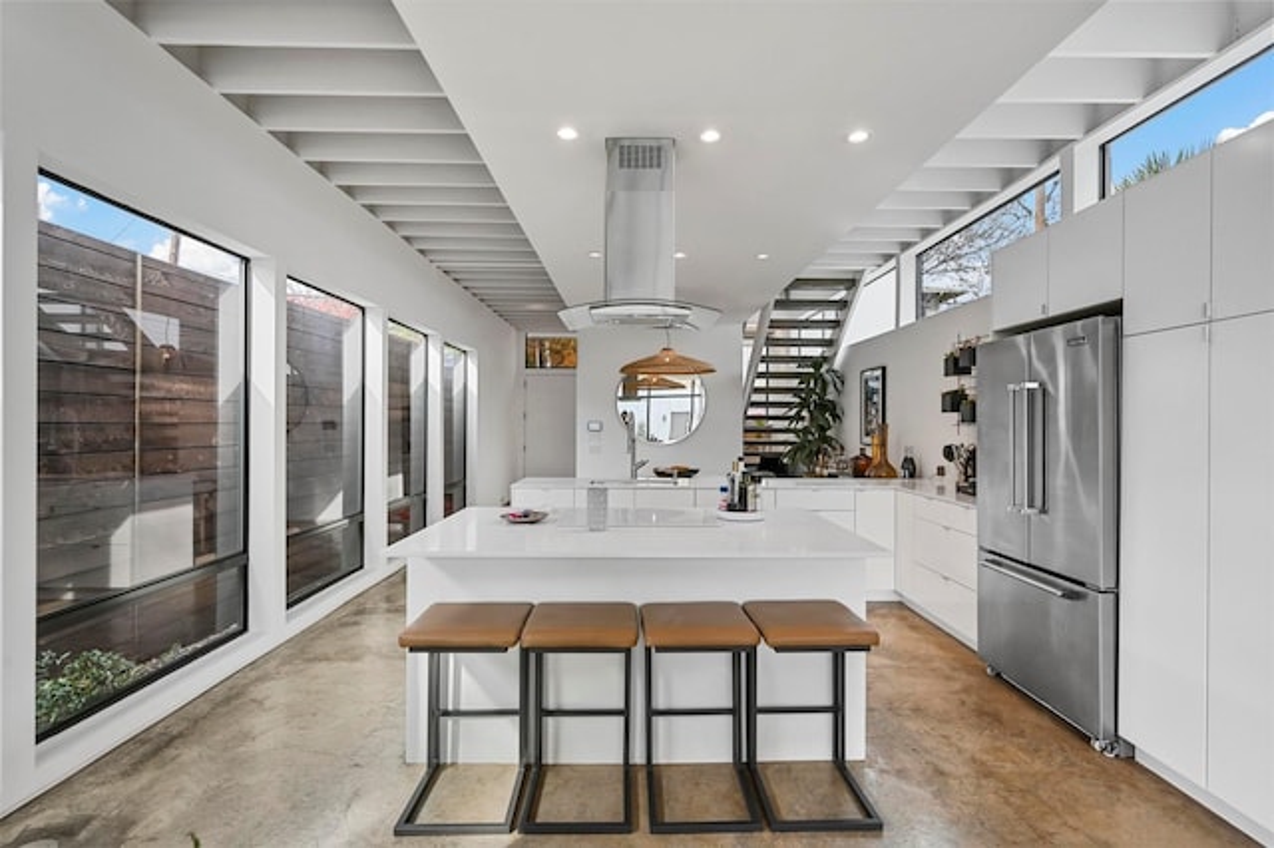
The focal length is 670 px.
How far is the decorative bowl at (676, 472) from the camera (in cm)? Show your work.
Opposite edges: (653, 471), (699, 471)
Physical size ≈ 41.0 cm
Size in the image = 699 − 653 = 46 px
Distance = focal length × physical size ÷ size in the image = 670 × 41.0 ÷ 46 = 597.2 cm
